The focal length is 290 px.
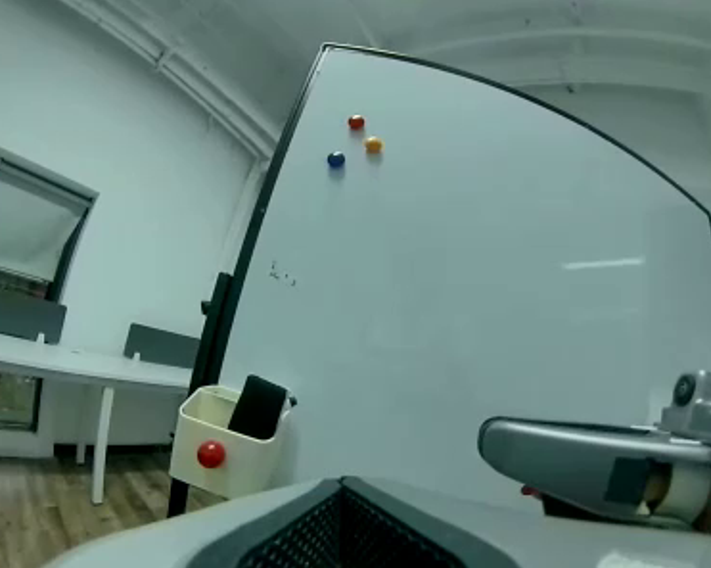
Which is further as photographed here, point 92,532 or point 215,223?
point 215,223

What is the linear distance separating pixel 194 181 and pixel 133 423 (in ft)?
6.552

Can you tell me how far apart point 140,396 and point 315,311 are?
7.188 ft

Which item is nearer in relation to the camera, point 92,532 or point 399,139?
point 399,139

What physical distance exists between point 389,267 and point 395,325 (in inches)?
3.41

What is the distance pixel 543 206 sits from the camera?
0.484 m

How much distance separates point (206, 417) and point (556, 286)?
0.569 metres

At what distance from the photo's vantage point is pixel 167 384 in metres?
1.387

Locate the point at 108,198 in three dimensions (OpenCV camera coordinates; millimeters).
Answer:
(-1648, -665, 1599)

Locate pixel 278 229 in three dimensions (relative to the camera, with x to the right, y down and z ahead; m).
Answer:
(-0.118, -0.088, 0.447)

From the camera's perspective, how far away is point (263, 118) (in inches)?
93.56

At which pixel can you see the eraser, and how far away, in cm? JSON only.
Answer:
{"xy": [261, 409], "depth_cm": 29.0}

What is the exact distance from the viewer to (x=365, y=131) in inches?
20.12

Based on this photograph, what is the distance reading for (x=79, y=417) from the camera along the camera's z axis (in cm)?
130.4

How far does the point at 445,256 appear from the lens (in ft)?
1.461

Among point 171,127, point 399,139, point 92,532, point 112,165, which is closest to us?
point 399,139

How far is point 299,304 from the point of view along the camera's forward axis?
1.359 feet

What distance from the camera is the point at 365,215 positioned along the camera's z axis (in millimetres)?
460

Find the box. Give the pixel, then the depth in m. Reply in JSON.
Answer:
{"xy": [206, 425], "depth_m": 0.265}
